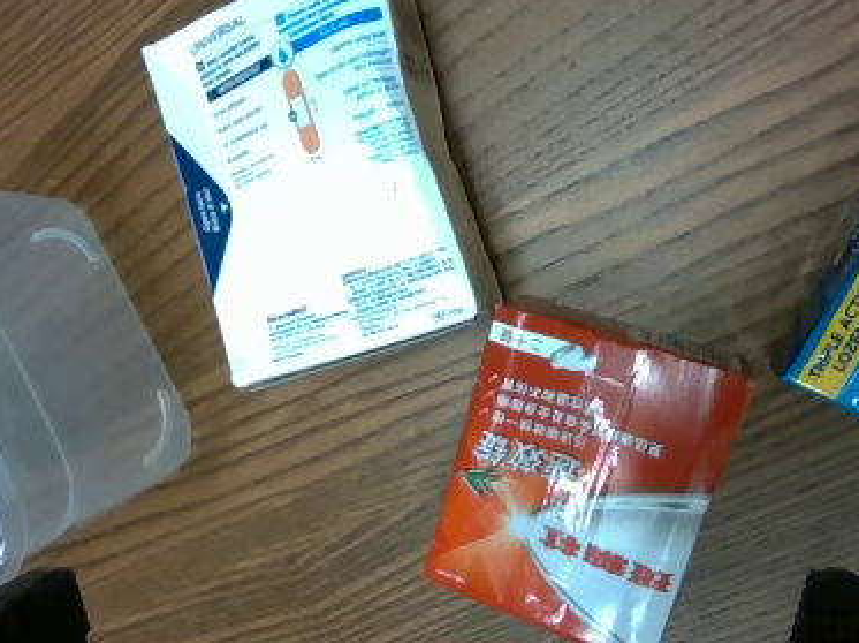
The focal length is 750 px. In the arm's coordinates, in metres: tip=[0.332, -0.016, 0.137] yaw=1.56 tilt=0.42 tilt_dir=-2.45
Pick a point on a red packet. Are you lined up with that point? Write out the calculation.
Red packet: at (606, 418)
Spot straight below the gripper: (549, 415)
Offset right in the image ≈ 0.016 m
Offset up in the image ≈ 0.000 m
Image right, in the arm's axes = (cos(yaw), sin(yaw)) = (cos(1.56), sin(1.56)) = (0.011, 1.000)
Image up, in the arm's axes = (-sin(yaw), cos(yaw)) = (-1.000, 0.011)
Move = offset right × image right + offset up × image up = 0.016 × (0.011, 1.000) + 0.000 × (-1.000, 0.011) = (0.000, 0.016) m
Goal = tip + move = (0.332, -0.016) + (0.000, 0.016) = (0.332, 0.000) m
Length of the move = √(0.000² + 0.016²) = 0.016 m
Lined up (within 0.02 m)? 0.016 < 0.02, so yes
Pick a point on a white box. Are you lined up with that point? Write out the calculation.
White box: at (293, 84)
Spot straight below the gripper: (549, 415)
Offset right in the image ≈ -0.073 m
Offset up in the image ≈ 0.091 m
Image right, in the arm's axes = (cos(yaw), sin(yaw)) = (cos(1.56), sin(1.56)) = (0.011, 1.000)
Image up, in the arm's axes = (-sin(yaw), cos(yaw)) = (-1.000, 0.011)
Move = offset right × image right + offset up × image up = -0.073 × (0.011, 1.000) + 0.091 × (-1.000, 0.011) = (-0.092, -0.072) m
Goal = tip + move = (0.332, -0.016) + (-0.092, -0.072) = (0.240, -0.088) m
Length of the move = √((-0.092)² + (-0.072)²) = 0.117 m
Lined up (within 0.02 m)? 0.117 ≥ 0.02, so no
